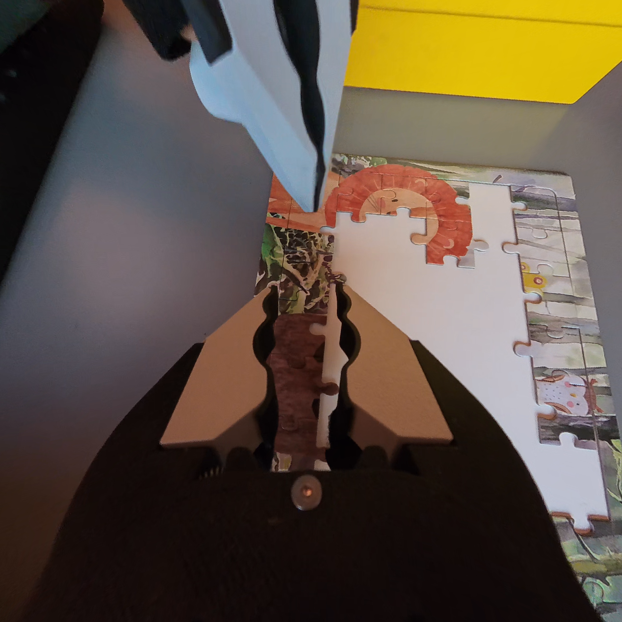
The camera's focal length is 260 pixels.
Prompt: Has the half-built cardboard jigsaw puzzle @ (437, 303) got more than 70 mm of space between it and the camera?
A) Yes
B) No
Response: A

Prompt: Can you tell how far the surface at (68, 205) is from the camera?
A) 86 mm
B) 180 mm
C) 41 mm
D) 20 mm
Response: B

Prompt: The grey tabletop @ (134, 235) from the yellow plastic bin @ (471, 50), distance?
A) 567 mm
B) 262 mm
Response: B

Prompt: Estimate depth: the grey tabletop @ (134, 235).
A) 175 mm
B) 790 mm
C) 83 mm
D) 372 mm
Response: A

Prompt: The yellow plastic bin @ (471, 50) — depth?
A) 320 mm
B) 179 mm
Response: B

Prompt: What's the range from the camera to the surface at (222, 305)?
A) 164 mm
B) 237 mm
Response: A

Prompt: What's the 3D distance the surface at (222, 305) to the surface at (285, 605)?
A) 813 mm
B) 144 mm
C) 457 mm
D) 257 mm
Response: B

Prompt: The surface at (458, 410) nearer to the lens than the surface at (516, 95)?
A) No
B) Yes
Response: B

